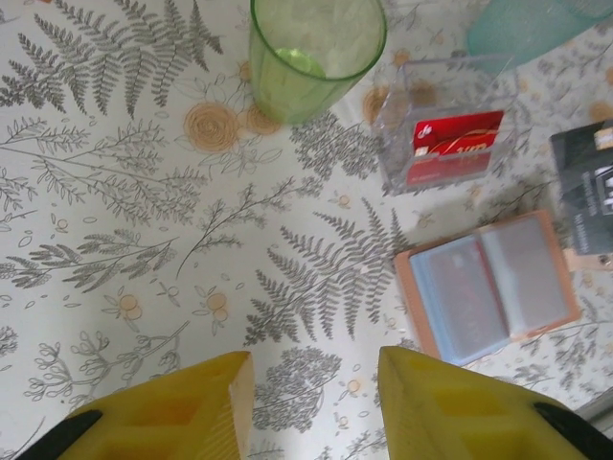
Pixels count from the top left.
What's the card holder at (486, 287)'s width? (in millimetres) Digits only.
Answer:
98
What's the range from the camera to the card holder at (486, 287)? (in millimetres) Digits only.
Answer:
312
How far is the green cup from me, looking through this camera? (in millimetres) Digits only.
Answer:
299
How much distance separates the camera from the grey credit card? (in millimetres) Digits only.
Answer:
226
